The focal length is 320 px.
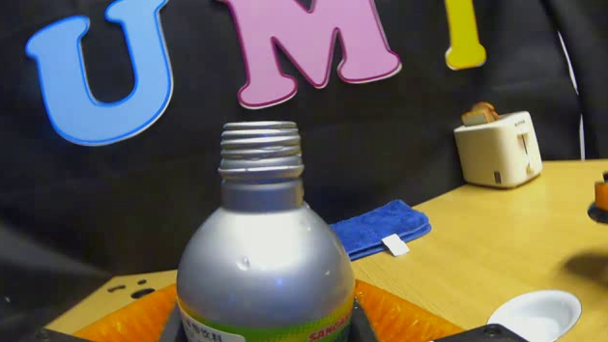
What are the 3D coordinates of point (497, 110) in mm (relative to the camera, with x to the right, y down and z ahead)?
(487, -151, 649)

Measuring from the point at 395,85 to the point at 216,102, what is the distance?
37.7 cm

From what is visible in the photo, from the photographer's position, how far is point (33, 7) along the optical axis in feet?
1.362

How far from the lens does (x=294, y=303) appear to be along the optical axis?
0.077 m

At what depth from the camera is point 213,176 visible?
55.2cm

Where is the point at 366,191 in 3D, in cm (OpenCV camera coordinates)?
(13.3, 5.1, 64.2)

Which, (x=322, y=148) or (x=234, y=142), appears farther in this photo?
(x=322, y=148)

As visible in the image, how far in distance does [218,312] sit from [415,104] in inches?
25.85

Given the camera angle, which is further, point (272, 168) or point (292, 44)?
point (292, 44)

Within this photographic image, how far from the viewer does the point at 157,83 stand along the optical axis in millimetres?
508

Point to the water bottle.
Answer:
(264, 287)

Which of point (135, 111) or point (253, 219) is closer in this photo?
point (253, 219)

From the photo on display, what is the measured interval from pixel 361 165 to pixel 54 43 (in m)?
0.743

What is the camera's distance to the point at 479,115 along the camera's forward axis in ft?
2.008

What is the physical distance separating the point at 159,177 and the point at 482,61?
79.0cm

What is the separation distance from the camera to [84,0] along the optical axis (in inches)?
17.67

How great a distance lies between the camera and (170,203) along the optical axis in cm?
54.4

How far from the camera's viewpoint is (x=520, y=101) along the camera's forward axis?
25.48 inches
